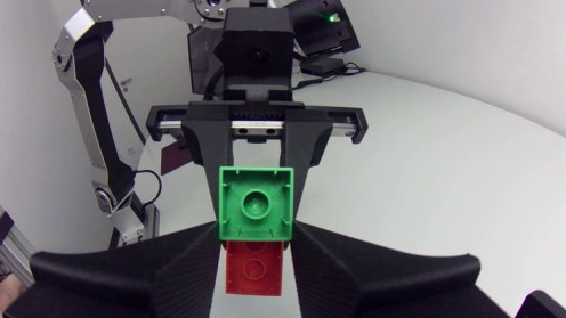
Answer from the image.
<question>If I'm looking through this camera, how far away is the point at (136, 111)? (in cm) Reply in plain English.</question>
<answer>The distance between the lens and the point at (136, 111) is 256.7 cm.</answer>
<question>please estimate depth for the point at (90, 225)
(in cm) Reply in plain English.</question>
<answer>From where the picture was taken, the point at (90, 225) is about 149.1 cm away.</answer>
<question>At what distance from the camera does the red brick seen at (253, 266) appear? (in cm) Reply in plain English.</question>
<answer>The camera sees the red brick seen at (253, 266) at a depth of 11.8 cm.</answer>
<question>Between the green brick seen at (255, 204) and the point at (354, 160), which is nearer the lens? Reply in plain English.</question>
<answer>Comparing the point at (354, 160) with the green brick seen at (255, 204), the nearer to the camera is the green brick seen at (255, 204).</answer>
